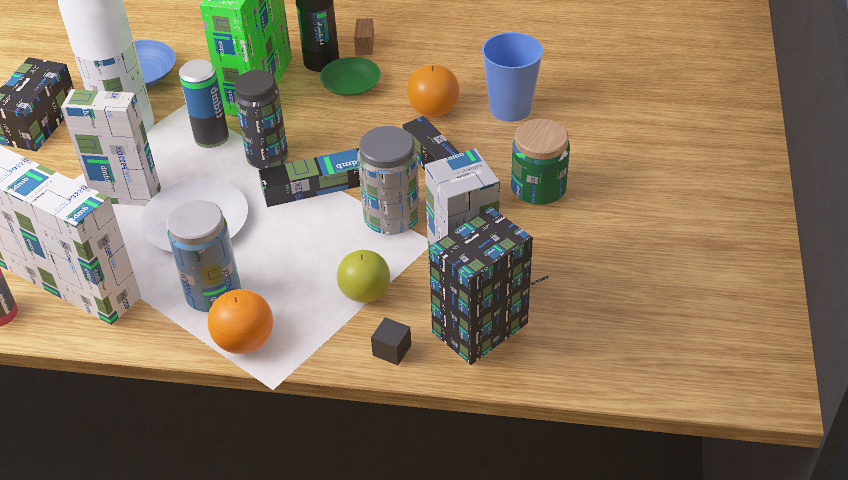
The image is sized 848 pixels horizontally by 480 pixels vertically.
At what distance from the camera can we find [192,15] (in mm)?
1932

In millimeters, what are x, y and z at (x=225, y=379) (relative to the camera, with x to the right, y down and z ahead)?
(-249, 175, 1382)

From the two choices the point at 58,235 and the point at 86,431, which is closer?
the point at 58,235

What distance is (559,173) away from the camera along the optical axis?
1.532 meters

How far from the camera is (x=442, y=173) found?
1336 millimetres

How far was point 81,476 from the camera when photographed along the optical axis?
2252mm

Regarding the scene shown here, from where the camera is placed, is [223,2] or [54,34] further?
[54,34]

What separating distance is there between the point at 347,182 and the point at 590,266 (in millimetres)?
372

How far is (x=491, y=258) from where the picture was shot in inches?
50.45

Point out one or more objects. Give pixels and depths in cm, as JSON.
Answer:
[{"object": "block", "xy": [391, 341], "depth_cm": 135.7}, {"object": "jar", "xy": [540, 161], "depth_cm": 150.9}]

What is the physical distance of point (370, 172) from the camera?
1.455 m

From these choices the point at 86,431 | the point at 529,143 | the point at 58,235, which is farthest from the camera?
the point at 86,431

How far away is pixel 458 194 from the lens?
1.310 metres

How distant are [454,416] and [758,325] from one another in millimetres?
1027

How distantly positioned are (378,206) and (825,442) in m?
0.636

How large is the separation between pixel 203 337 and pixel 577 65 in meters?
0.774

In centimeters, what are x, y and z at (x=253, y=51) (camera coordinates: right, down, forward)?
(-25.6, -28.3, 165.5)

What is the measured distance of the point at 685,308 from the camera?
4.684ft
